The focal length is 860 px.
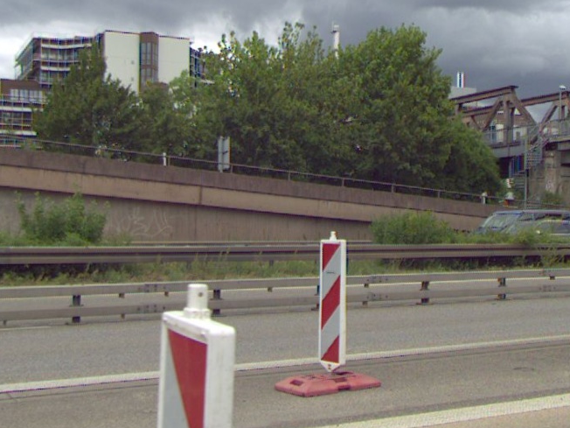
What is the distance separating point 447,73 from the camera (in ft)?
183

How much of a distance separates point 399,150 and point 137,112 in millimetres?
16177

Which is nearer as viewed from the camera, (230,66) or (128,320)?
(128,320)

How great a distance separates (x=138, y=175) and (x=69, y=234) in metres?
13.3

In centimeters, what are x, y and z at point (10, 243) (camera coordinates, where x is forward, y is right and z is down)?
(1539, -496, 52)

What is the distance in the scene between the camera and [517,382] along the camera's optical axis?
7589 millimetres

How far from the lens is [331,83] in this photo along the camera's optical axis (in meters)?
56.8

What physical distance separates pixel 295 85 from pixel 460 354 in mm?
48944

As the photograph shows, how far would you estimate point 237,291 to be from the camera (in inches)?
591

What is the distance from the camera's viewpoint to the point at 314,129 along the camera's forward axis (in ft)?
174

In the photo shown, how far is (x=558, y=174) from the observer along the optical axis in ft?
189

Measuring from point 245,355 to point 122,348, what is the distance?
137cm

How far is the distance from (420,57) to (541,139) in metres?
10.9

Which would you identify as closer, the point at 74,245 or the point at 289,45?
the point at 74,245

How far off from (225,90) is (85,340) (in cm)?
4438

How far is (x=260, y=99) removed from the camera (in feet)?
147

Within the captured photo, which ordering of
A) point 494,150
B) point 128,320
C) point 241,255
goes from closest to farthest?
1. point 128,320
2. point 241,255
3. point 494,150

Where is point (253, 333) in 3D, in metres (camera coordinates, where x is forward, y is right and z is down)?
(10.26, -0.38, 1.37)

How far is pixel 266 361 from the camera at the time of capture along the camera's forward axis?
27.7 feet

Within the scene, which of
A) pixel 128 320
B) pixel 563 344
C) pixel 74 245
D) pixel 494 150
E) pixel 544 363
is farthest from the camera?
pixel 494 150

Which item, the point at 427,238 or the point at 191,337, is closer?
the point at 191,337

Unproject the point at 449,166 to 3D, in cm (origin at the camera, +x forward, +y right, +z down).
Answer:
(6059, 1145, -316)

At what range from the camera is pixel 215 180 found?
3089cm
